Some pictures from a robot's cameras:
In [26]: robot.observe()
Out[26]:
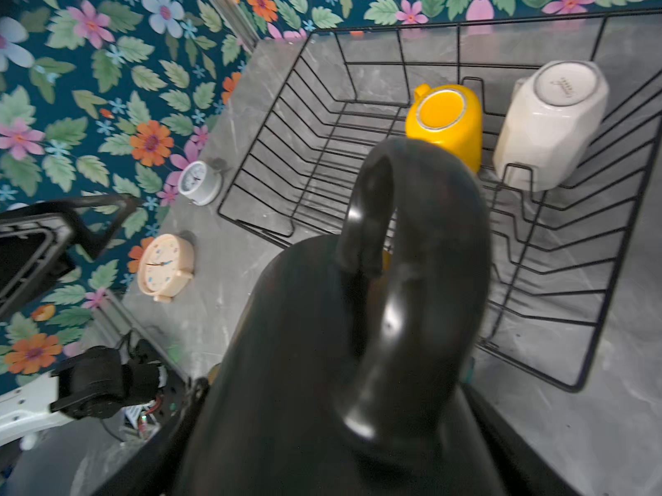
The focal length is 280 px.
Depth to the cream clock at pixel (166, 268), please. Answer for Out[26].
About 57.8 centimetres
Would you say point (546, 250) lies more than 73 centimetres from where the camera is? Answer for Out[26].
Nope
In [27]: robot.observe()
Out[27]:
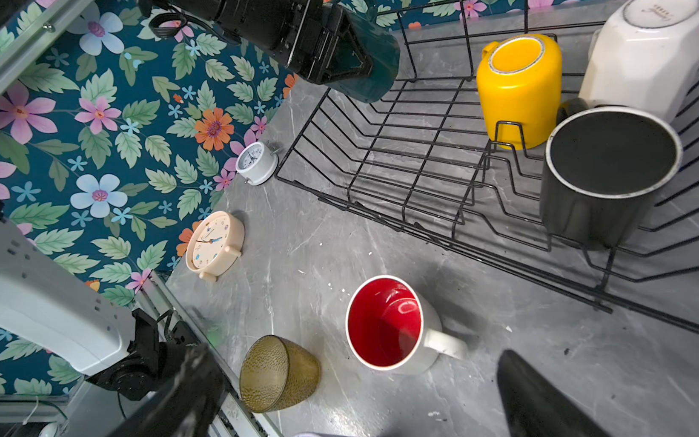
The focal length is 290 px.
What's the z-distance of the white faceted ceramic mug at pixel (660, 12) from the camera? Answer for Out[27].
About 21.6 centimetres
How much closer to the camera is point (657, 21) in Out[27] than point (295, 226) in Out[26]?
28.9 centimetres
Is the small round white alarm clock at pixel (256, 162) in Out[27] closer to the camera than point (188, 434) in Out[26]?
Nope
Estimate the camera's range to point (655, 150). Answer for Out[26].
About 21.8 centimetres
